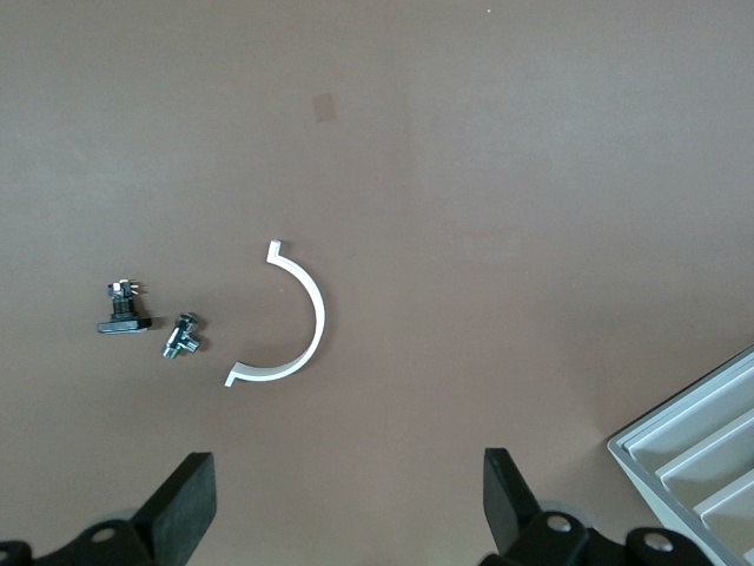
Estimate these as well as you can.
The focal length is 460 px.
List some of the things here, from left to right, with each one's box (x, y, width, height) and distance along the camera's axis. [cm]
black mechanical part: [98, 279, 54, 55], 56.1 cm
silver metal fitting: [163, 312, 38, 46], 57.2 cm
white curved plastic part: [225, 241, 100, 146], 58.3 cm
gray plastic tray: [608, 347, 146, 219], 51.3 cm

